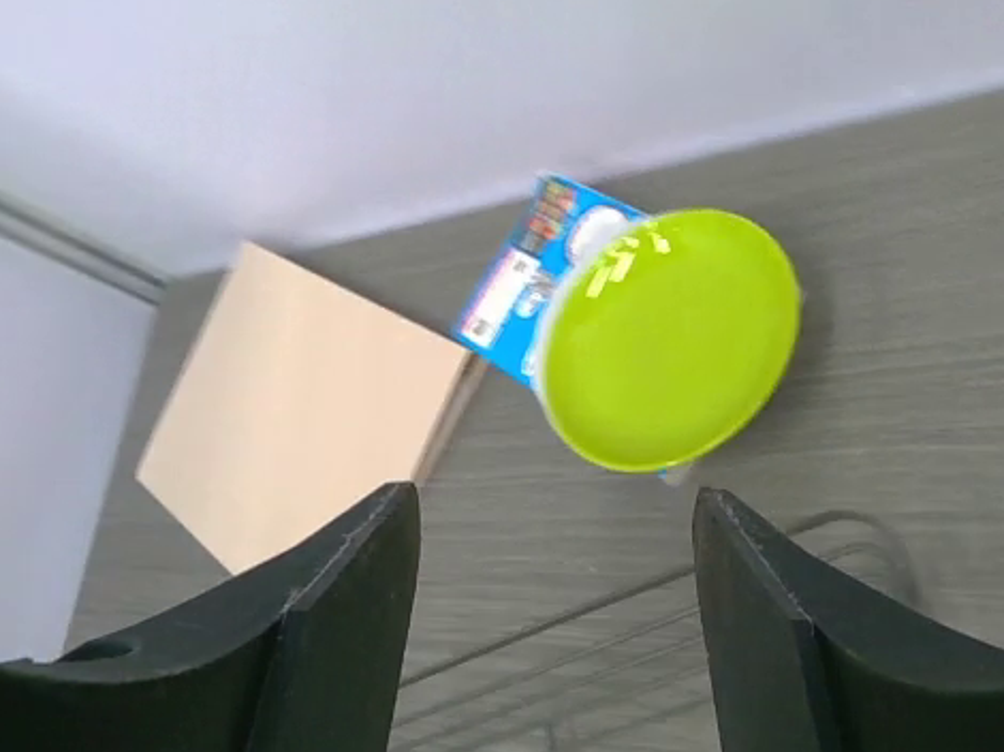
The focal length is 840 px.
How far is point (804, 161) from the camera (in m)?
0.497
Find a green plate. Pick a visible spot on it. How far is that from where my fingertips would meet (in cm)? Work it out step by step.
Where the fingertips would meet: at (551, 510), depth ≈ 14.9 cm
Green plate: at (671, 336), depth ≈ 47.1 cm
Ahead = object depth - fingertip depth = 47.1 - 14.9 = 32.2 cm
Right of the fingertips ≈ 6.2 cm
Down from the fingertips ≈ -5.9 cm
Distance = sqrt(ahead^2 + right^2 + down^2) = sqrt(32.2^2 + 6.2^2 + (-5.9)^2) = 33.3 cm
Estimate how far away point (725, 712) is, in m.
0.119
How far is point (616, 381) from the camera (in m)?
0.476
